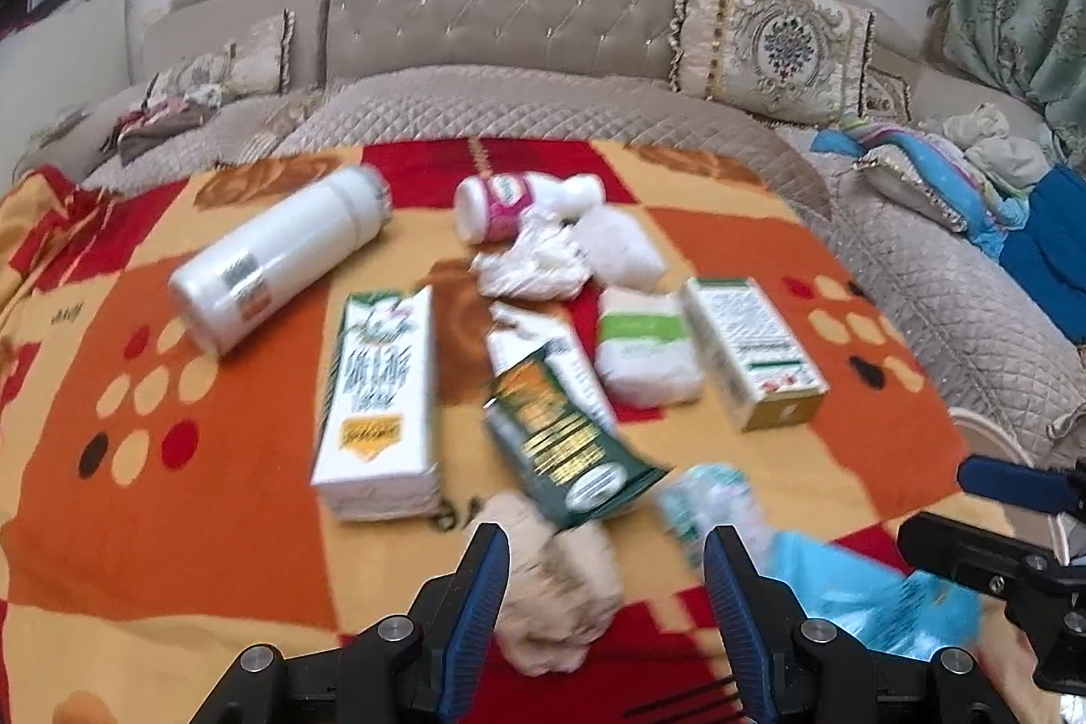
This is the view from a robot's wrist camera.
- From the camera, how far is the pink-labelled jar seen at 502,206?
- roughly 11.9 inches
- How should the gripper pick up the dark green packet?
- Pinch it gently without tearing the wrapper.
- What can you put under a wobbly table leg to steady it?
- A folded piece of cardboard.
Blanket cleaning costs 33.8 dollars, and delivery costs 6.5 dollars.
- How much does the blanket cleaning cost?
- The blanket cleaning costs 33.8 dollars.
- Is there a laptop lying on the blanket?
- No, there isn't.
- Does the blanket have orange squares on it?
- Yes, the blanket has orange squares in its pattern.
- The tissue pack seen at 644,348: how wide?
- roughly 2.1 inches
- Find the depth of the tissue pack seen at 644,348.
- roughly 10.1 inches
